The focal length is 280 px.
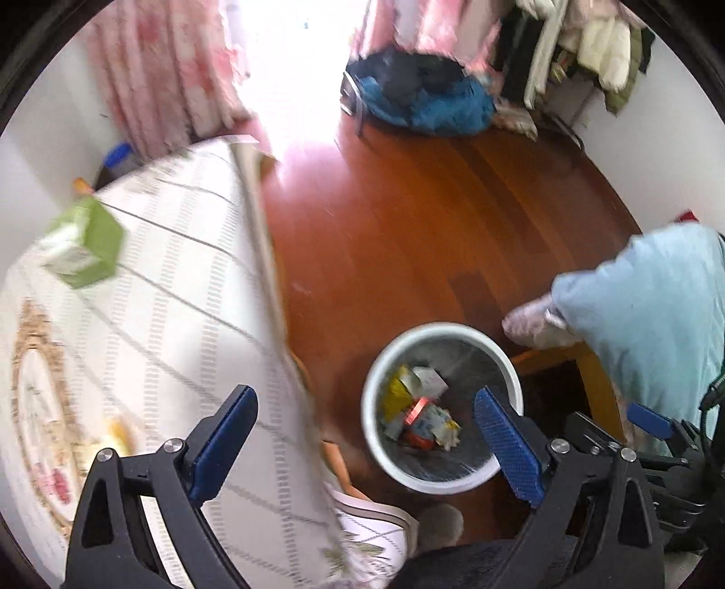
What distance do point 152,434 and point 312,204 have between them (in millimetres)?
777

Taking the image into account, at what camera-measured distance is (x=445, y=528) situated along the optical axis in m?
0.441

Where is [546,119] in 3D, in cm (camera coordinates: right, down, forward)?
(122.0, -126.6, 124.5)

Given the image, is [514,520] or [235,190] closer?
[235,190]

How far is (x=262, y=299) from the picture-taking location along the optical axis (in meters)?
0.257

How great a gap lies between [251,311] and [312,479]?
0.154 m

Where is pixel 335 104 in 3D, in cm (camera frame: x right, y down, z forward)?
(-13.7, -96.6, 106.2)

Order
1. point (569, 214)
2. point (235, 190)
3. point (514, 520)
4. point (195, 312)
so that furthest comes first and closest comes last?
1. point (569, 214)
2. point (514, 520)
3. point (235, 190)
4. point (195, 312)

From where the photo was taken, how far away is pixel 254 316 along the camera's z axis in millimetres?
231

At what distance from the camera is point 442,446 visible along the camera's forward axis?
1.559 feet

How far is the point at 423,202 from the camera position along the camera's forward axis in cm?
86.2

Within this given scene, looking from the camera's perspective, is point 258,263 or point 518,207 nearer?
point 258,263

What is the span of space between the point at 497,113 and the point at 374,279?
4.018ft

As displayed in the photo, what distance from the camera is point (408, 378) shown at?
0.509 meters

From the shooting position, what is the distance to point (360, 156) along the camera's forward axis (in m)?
0.917

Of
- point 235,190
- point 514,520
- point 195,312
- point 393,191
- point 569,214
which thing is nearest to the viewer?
point 195,312

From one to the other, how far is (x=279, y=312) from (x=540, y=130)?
1.938 m

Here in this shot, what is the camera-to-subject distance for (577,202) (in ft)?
3.364

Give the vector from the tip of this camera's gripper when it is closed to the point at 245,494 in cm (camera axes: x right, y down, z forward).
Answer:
(-9.3, 11.1, 3.6)

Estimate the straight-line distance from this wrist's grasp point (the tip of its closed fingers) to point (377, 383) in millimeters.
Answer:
255

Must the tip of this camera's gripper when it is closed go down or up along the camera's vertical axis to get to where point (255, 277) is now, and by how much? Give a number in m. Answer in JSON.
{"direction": "up", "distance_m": 0.064}

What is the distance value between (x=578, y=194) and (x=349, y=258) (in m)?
1.292

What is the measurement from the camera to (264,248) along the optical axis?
32.7 cm

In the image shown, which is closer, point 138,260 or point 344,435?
point 138,260

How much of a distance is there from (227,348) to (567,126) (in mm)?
2096

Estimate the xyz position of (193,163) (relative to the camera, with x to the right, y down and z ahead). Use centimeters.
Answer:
(-22.8, -19.2, 28.3)

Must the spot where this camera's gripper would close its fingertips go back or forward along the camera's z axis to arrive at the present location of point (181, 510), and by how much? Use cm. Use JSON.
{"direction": "back", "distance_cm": 8.9}
